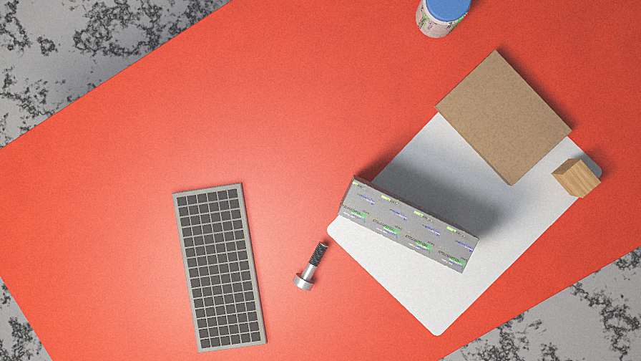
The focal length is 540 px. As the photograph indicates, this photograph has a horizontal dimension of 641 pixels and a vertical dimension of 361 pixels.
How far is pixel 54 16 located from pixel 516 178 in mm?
1665

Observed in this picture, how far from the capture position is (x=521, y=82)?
0.922 m

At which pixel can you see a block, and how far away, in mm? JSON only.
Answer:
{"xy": [576, 177], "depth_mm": 901}

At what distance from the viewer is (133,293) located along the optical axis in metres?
1.009

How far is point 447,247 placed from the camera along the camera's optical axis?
805 mm

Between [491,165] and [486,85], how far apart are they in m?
0.138

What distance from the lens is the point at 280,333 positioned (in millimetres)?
997

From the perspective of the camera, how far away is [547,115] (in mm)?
922

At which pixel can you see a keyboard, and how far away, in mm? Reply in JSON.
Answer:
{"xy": [219, 268], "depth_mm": 980}

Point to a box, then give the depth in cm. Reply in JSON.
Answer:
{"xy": [502, 118], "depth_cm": 92.7}

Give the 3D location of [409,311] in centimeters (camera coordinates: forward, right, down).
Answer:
(98.1, 16.3, 23.9)

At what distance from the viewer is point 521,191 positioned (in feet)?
3.146

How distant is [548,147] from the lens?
92.5 centimetres

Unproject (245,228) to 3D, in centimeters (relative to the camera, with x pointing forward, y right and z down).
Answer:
(97.6, -13.7, 8.8)

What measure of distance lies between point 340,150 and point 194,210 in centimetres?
28.7

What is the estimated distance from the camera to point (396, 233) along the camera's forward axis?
31.81 inches

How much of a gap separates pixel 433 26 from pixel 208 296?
2.027ft

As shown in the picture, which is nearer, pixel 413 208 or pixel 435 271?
pixel 413 208

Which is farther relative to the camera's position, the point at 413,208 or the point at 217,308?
the point at 217,308
